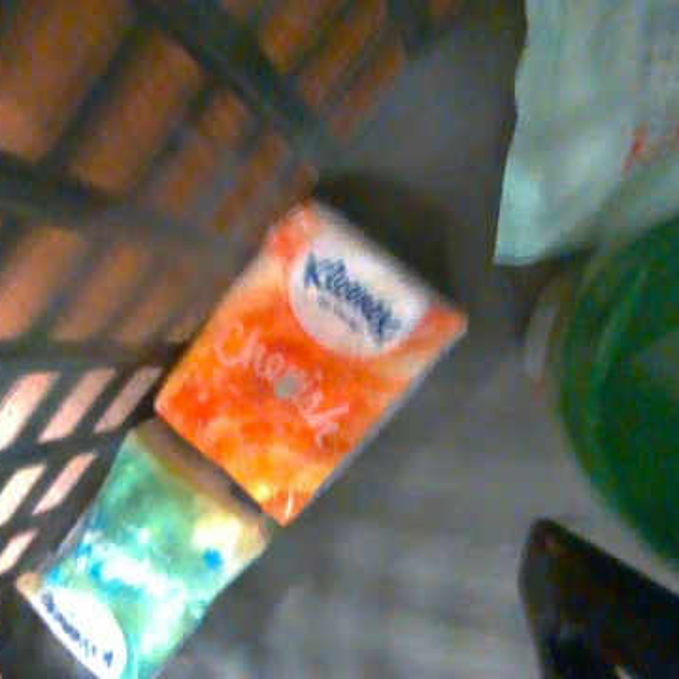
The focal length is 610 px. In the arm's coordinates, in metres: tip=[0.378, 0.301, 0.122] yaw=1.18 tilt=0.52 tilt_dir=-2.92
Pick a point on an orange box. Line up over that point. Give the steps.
Orange box: pixel (327, 332)
Spot straight below the gripper: (341, 458)
Gap right in the picture ≈ -0.004 m
Gap up in the picture ≈ 0.034 m
Picture right, in the arm's axes = (cos(yaw), sin(yaw)) = (cos(1.18), sin(1.18)) = (0.381, 0.925)
Picture up, in the arm's axes = (-sin(yaw), cos(yaw)) = (-0.925, 0.381)
Move = gap right × picture right + gap up × picture up = -0.004 × (0.381, 0.925) + 0.034 × (-0.925, 0.381) = (-0.033, 0.009) m
New position = tip + move = (0.378, 0.301) + (-0.033, 0.009) = (0.345, 0.310) m
Distance to move = √((-0.033)² + 0.009²) = 0.034 m
Lined up before moving (within 0.02 m)? 0.034 ≥ 0.02, so no
